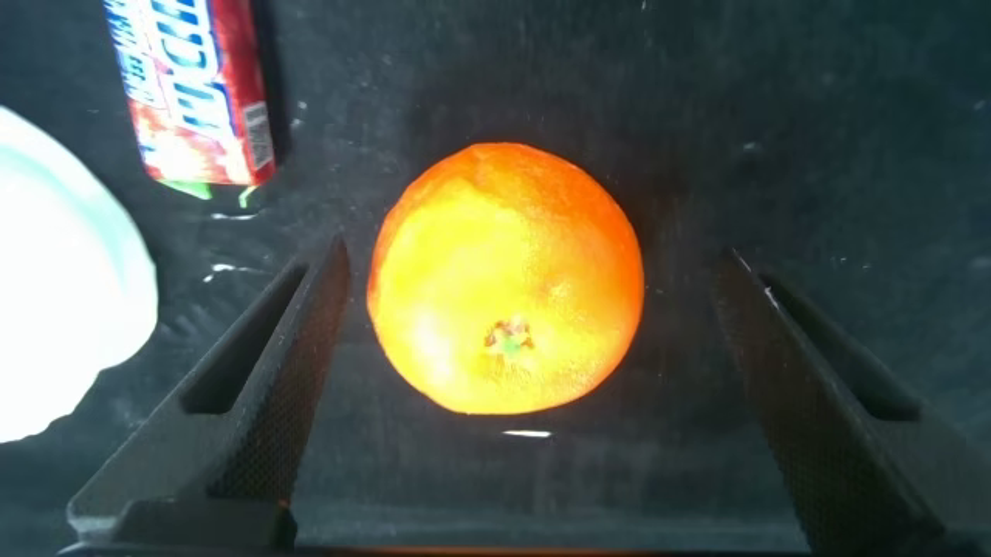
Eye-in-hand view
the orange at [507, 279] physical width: 6.7 centimeters.
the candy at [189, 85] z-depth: 12.1 centimeters.
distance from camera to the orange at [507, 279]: 11.2 centimeters.
